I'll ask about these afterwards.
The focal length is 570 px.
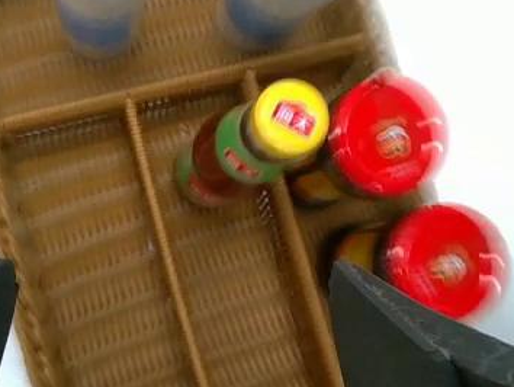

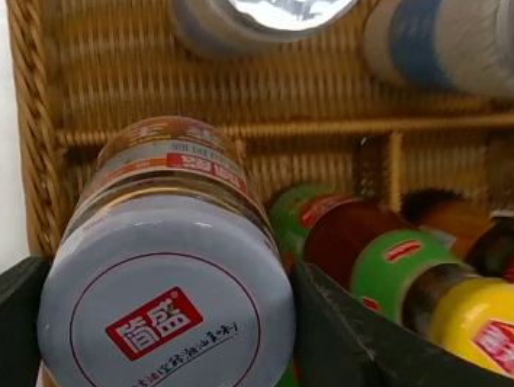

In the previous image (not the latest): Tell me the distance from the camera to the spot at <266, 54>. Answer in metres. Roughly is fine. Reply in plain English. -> The camera is 0.42 metres from the spot at <266, 54>.
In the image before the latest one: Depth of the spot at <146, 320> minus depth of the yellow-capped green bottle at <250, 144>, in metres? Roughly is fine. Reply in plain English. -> It's 0.14 metres deeper.
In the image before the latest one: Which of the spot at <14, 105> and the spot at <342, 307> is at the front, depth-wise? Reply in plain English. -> The spot at <342, 307> is nearer the lens.
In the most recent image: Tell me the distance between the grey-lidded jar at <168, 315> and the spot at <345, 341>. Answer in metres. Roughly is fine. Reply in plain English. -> Somewhere around 0.05 metres.
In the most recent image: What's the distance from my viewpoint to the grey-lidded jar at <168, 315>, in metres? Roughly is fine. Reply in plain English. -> Maybe 0.12 metres.
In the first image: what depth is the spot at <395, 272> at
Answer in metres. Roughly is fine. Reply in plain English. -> It's about 0.32 metres away.
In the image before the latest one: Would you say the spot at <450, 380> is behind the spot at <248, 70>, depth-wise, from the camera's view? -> no
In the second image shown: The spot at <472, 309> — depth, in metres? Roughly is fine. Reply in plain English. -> Approximately 0.17 metres.
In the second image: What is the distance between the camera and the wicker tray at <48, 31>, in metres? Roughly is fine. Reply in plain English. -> 0.28 metres, roughly.
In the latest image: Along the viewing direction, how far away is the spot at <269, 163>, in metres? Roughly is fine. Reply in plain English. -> It's 0.35 metres away.
